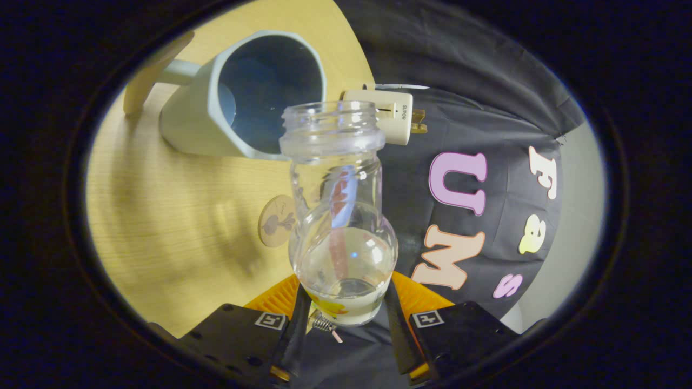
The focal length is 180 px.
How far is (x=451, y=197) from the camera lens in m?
0.690

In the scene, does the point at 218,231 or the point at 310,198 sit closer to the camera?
the point at 310,198

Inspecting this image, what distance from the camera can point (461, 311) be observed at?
6.1 centimetres

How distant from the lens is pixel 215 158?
0.470 ft

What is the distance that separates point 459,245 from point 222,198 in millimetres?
865

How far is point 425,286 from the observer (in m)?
0.735

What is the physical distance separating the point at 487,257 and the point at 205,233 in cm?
102.0

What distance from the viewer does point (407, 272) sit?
75.6 cm

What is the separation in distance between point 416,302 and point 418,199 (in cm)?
69.9

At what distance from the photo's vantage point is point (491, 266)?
24.71 inches

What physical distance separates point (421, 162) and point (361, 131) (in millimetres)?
745

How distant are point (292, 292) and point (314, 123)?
4.56 inches

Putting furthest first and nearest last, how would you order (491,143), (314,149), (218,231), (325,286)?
(491,143)
(218,231)
(325,286)
(314,149)

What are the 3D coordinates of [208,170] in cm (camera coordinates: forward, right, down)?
(13.9, -14.9, -3.7)

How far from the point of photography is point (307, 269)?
0.086 m

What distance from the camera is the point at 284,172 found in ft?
0.869

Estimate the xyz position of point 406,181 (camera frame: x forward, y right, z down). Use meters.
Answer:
(0.742, 0.249, -0.099)

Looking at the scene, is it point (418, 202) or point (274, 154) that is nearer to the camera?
point (274, 154)

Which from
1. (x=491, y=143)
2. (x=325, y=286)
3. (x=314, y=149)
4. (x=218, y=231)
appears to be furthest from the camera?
(x=491, y=143)

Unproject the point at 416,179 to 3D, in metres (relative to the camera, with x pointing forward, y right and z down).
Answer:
(0.730, 0.288, -0.112)

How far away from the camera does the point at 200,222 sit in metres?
0.141

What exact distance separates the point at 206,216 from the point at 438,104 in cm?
97.1
